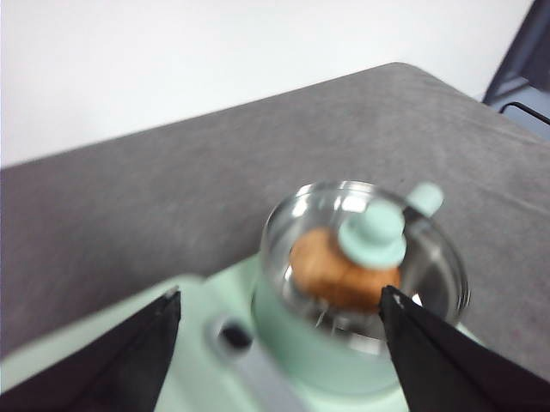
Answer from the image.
aligned with the lid at (369, 233) within 3 centimeters? -> no
What's the distance from the claw tips to the potatoes at (331, 270)? Roughly is fine. Reply in plain English. -> The distance separating the potatoes at (331, 270) from the fingertips is 17 centimeters.
What's the along-axis gap between the gripper tips and the lid at (369, 233)? Roughly is fine. Reply in plain English. -> Depth-wise, along the approach, the lid at (369, 233) lies in front of the fingers by 14 centimeters.
